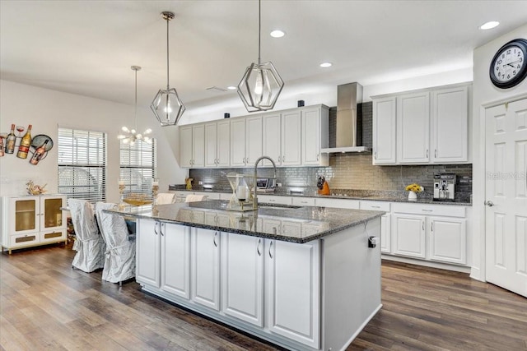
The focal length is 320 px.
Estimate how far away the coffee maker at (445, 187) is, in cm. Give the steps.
Endpoints: (444, 173), (444, 200)
Actual size ≈ 38.2 cm
Apparent size = 200 - 173 = 27 px
Depth = focal length × actual size / apparent size = 320 × 38.2 / 27 = 452.7 cm
